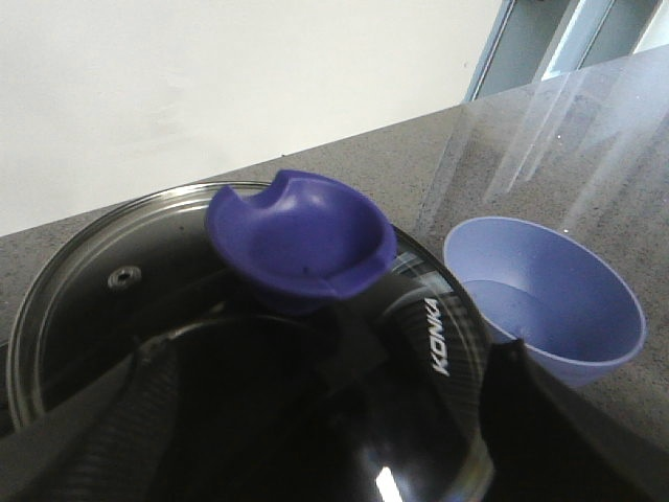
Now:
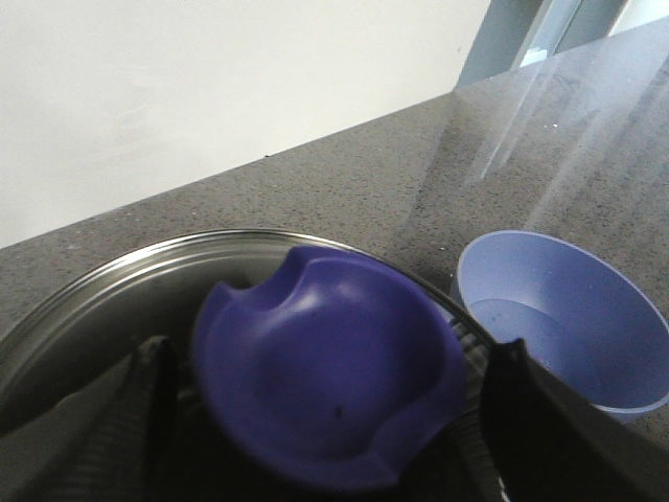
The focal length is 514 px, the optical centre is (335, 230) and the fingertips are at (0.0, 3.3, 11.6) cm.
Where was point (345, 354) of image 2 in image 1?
[313, 240]
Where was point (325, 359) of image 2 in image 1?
[298, 242]
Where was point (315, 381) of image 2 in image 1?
[289, 253]
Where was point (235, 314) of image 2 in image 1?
[237, 204]
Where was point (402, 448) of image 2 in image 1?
[345, 288]
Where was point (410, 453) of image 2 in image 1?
[349, 291]
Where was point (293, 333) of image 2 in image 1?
[277, 225]
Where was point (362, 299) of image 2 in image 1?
[329, 209]
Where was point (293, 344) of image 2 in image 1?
[276, 232]
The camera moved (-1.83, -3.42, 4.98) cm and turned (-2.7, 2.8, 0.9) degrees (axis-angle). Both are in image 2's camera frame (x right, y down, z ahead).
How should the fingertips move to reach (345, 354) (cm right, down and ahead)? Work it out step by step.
In image 1: (313, 240)
Lens distortion: small
Corrected for the turn = (313, 240) rotated by (2.7, -2.8, -0.9) degrees = (288, 216)
Disparity in y = 216 - 354 = -138 px
Pixels from centre = 216 - 230 = -14 px
Depth = (focal length × move down - pixels from centre × move ahead) / disparity = (514 × (-3.42) - (-14) × 4.98) / (-138) = (-1757.88 - (-69.72)) / (-138) = -1688.16 / (-138) = 12.2 cm
Right of the camera = (x - centre x) × depth / focal length = (345 - 335) × 12.2 / 514 = 0.2 cm
Down from the camera = (y - centre y) × depth / focal length = (354 - 230) × 12.2 / 514 = 2.9 cm
From the fingertips = (right, down, depth) - fingertips = (0.2, 2.9, 12.2) - (0.0, 3.3, 11.6) = (0.2, -0.4, 0.6) cm
Would the fingertips close on that exact spot? maybe
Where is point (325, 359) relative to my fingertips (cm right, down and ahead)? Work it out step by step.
In image 1: (298, 242)
Lens distortion: small
Corrected for the turn = (298, 242) rotated by (2.7, -2.8, -0.9) degrees = (273, 219)
Disparity in y = 219 - 359 = -140 px
Pixels from centre = 219 - 230 = -11 px
Depth = (focal length × move down - pixels from centre × move ahead) / disparity = (514 × (-3.42) - (-11) × 4.98) / (-140) = (-1757.88 - (-54.78)) / (-140) = -1703.1 / (-140) = 12.2 cm
Right of the camera = (x - centre x) × depth / focal length = (325 - 335) × 12.2 / 514 = -0.2 cm
Down from the camera = (y - centre y) × depth / focal length = (359 - 230) × 12.2 / 514 = 3.1 cm
From the fingertips = (right, down, depth) - fingertips = (-0.2, 3.1, 12.2) - (0.0, 3.3, 11.6) = (-0.2, -0.2, 0.6) cm
Would the fingertips close on that exact spot? maybe
